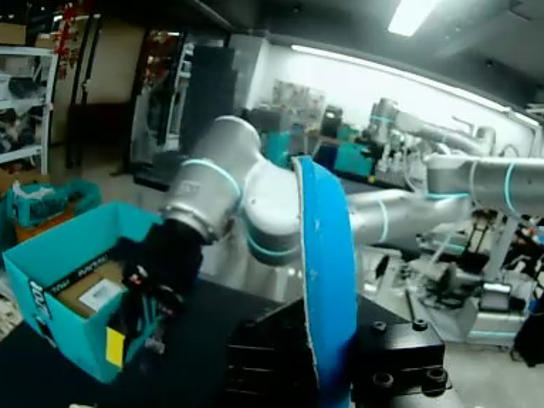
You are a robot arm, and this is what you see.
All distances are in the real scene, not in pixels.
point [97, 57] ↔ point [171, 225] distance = 3919 millimeters
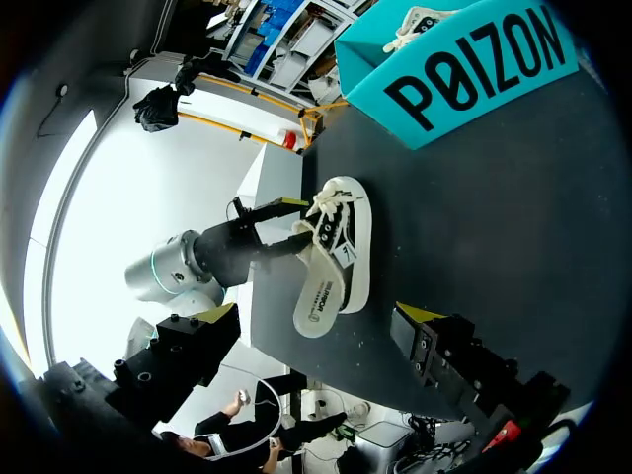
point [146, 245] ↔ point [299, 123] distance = 2068 millimeters
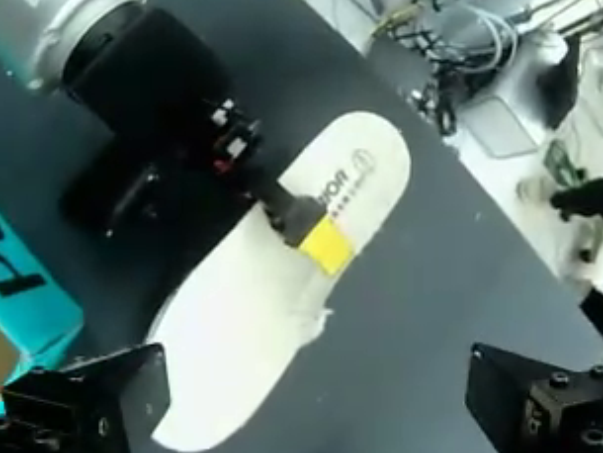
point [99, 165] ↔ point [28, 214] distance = 93 millimeters
